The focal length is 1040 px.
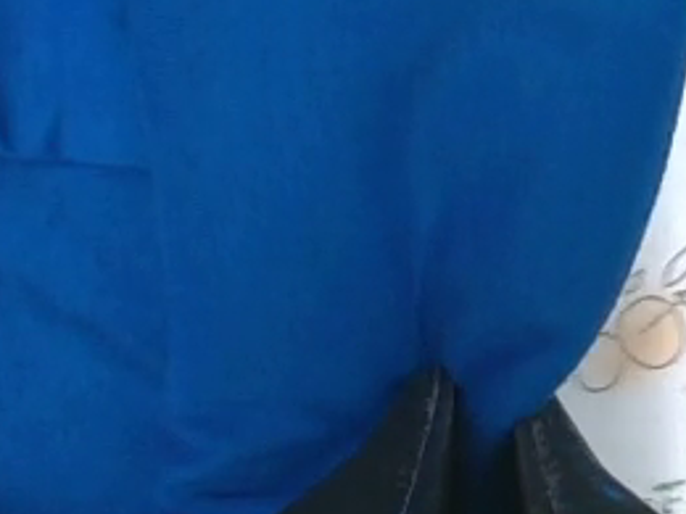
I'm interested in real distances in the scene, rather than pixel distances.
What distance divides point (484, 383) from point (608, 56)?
49mm

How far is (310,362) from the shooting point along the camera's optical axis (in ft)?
0.487

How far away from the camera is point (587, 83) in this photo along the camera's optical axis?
0.143 metres

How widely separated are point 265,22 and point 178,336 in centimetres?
4.5

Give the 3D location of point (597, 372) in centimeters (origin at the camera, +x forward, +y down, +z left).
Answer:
(16.6, 1.9, -4.2)

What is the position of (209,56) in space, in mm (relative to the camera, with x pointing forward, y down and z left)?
(143, -27, 17)

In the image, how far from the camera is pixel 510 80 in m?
0.142

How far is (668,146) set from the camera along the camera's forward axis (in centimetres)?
15.0

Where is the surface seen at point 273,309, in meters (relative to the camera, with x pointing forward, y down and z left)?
(0.147, 0.007, 0.009)

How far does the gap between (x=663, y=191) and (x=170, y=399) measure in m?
0.082

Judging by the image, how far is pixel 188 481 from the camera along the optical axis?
0.505 feet

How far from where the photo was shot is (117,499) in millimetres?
156

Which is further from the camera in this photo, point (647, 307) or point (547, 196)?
point (647, 307)

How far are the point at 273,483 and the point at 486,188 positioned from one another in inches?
2.07

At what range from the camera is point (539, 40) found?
0.464 feet

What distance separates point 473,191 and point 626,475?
6.1 centimetres

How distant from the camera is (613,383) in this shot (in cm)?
16.6

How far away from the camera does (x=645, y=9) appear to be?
14.2cm
